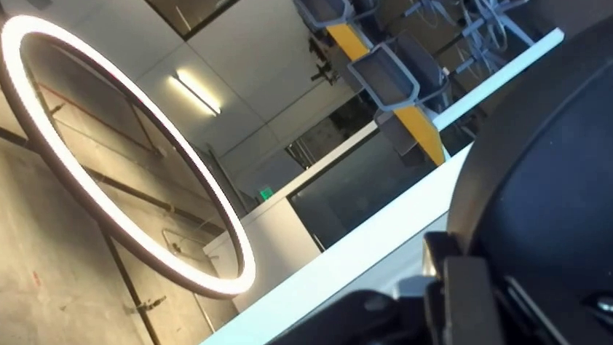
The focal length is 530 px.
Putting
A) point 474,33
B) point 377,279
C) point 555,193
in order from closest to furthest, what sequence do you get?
point 555,193, point 377,279, point 474,33

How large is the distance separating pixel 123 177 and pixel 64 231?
50.86 inches

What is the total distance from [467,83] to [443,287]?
4.515 metres

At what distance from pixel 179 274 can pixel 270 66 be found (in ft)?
14.521

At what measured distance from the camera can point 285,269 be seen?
5.879m

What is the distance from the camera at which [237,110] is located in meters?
7.308

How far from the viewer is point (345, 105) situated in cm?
747.4

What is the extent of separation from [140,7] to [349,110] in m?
2.890

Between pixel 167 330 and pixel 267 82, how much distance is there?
4150 mm

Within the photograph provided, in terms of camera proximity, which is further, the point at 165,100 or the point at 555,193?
the point at 165,100

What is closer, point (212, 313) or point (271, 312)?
point (271, 312)

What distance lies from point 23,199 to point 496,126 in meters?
3.821

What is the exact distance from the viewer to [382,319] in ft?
0.362

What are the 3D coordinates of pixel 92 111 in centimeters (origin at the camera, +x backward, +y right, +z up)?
(-530.7, -201.1, 57.2)

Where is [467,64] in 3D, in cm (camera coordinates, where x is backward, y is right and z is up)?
(-405.3, 124.0, 83.4)

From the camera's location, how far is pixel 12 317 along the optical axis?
108.52 inches

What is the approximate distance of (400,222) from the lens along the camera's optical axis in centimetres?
133.3

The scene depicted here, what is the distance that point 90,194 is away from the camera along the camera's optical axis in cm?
296.7

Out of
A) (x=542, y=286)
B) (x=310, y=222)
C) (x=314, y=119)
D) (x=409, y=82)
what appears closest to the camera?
(x=542, y=286)

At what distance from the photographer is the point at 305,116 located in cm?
764.2

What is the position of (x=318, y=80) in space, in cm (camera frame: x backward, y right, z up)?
(-747.9, 18.0, 127.7)

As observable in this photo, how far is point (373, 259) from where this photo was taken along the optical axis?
1329mm
